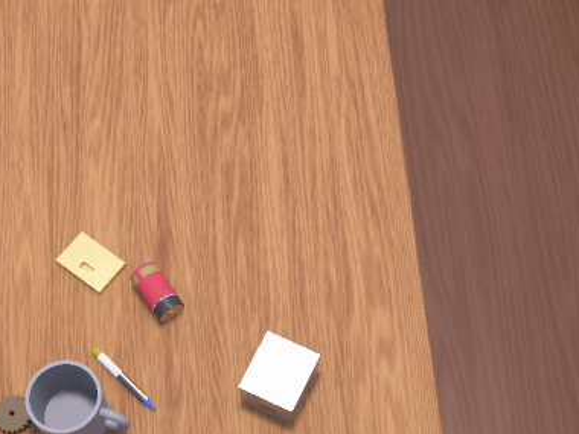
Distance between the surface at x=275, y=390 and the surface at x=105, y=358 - 7.7 in
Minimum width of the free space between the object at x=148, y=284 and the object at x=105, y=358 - 2.6 in
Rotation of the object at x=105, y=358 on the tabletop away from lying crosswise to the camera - 44 degrees
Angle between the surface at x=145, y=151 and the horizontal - 0 degrees
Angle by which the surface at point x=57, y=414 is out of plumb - 90 degrees
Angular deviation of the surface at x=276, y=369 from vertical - 90 degrees
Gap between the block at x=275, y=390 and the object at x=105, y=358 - 3.6 in
